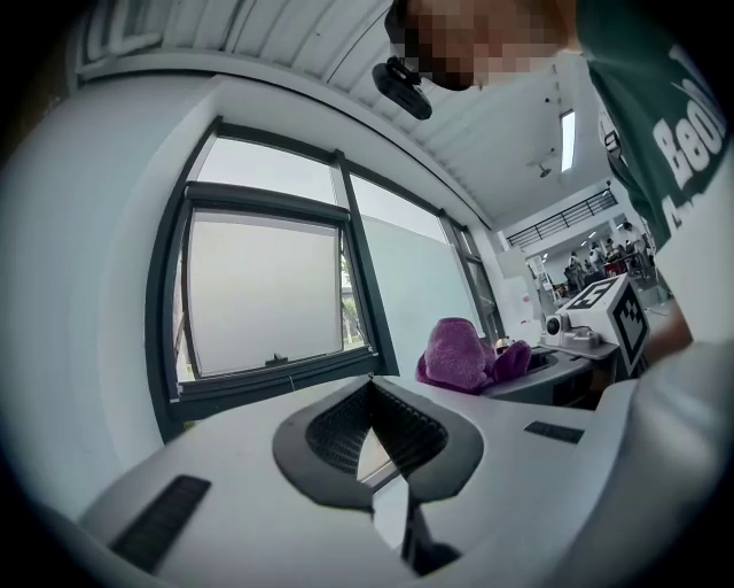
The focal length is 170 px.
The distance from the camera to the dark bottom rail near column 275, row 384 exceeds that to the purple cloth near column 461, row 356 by 40.2cm.
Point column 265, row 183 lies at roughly 79.8cm from the camera.
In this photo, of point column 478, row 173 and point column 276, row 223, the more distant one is point column 478, row 173.
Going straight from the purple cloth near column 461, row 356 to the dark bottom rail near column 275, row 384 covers 62.4cm.
